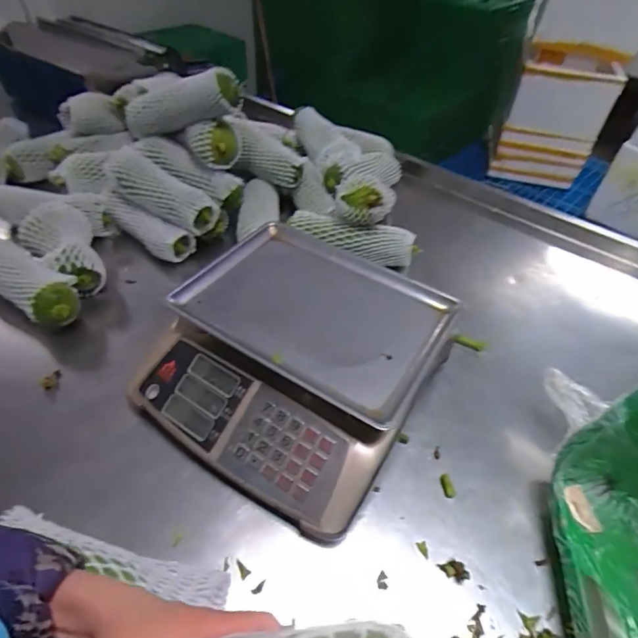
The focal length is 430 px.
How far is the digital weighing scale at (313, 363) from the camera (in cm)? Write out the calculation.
Edge pixels: (356, 256), (228, 482)
True span ≈ 35.6 cm
Span in the image = √((356 - 228)² + (482 - 256)²) = 260 px
Depth = focal length × true span / span in the image = 430 × 35.6 / 260 = 58.9 cm
